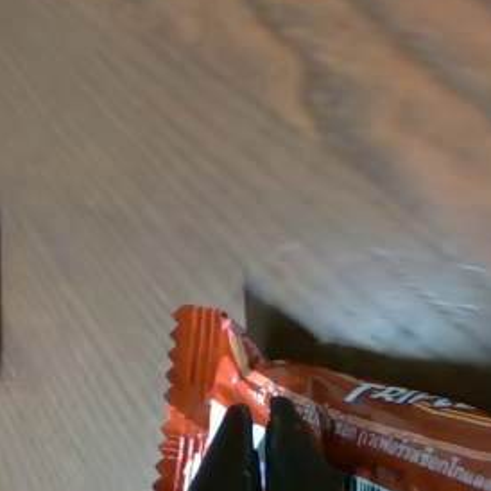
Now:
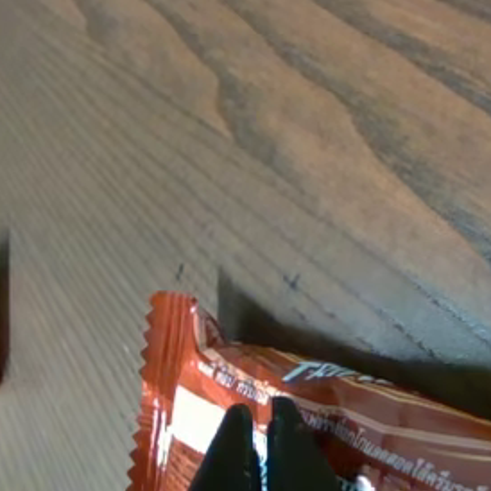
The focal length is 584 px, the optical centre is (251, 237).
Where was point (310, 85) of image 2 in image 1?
[441, 90]
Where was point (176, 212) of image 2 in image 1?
[237, 221]
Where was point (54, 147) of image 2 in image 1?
[62, 120]
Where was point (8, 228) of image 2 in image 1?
out of view
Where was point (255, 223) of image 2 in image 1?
[353, 250]
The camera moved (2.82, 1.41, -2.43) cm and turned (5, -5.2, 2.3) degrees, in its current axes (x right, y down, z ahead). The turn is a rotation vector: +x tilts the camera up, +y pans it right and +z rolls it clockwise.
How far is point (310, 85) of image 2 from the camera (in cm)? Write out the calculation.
Same point in image 1: (441, 90)
Lens distortion: small
Without the rotation = (441, 90) rotated by (-5, 5.2, -2.3) degrees = (492, 131)
Disparity in x = 492 - 310 = 182 px
Pixels from centre = 492 - 251 = 241 px
Depth = (focal length · move right - pixels from centre · move ahead) / disparity = (584 · 2.82 - 241 · (-2.43)) / 182 = (1646.88 - (-585.63)) / 182 = 2232.51 / 182 = 12.3 cm
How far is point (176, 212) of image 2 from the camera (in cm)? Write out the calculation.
Same point in image 1: (237, 221)
Lens distortion: small
Without the rotation = (237, 221) rotated by (-5, 5.2, -2.3) degrees = (290, 272)
Disparity in x = 290 - 176 = 114 px
Pixels from centre = 290 - 251 = 39 px
Depth = (focal length · move right - pixels from centre · move ahead) / disparity = (584 · 2.82 - 39 · (-2.43)) / 114 = (1646.88 - (-94.77)) / 114 = 1741.65 / 114 = 15.3 cm
